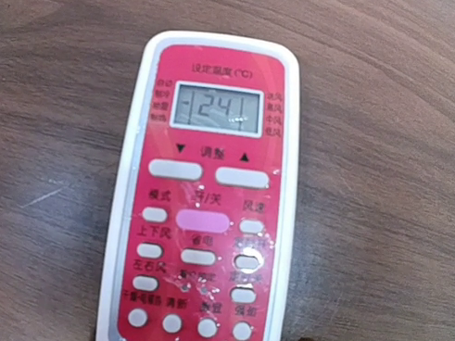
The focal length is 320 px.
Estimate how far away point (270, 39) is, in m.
0.117
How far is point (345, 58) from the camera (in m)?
0.116
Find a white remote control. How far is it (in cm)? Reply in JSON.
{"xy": [195, 271], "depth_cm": 8.4}
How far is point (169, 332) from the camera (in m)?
0.080
